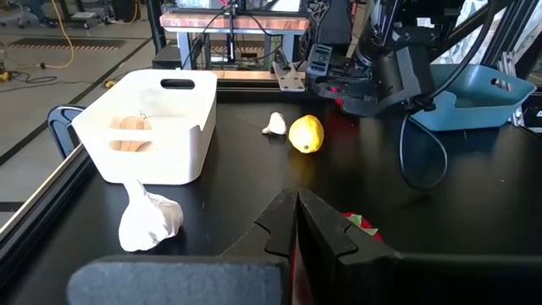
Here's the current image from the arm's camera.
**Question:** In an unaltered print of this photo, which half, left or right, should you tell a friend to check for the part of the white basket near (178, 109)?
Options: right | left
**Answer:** left

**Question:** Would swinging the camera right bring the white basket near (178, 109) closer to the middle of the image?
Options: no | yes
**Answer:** no

